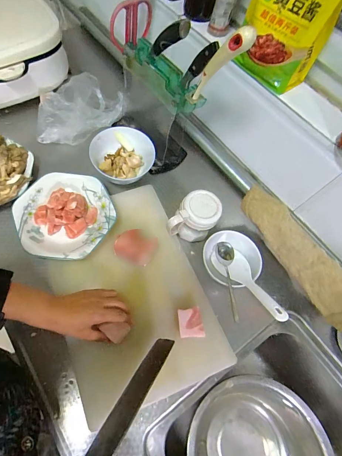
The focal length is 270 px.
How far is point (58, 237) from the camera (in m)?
0.551
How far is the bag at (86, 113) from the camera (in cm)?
70.9
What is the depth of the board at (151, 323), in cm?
53.0
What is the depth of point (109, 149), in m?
0.599
